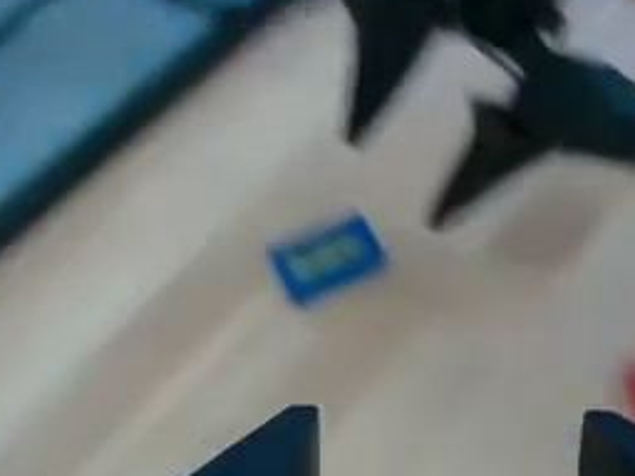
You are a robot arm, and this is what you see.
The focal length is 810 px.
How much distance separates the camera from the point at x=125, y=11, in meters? Roughly 2.021 meters.
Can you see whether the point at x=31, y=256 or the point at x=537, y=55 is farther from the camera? That's the point at x=31, y=256.
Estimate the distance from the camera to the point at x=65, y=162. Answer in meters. Close to 0.542 meters.
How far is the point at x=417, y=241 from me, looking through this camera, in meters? Looks like 0.494 meters.
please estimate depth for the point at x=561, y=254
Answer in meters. Depth: 0.479 meters.
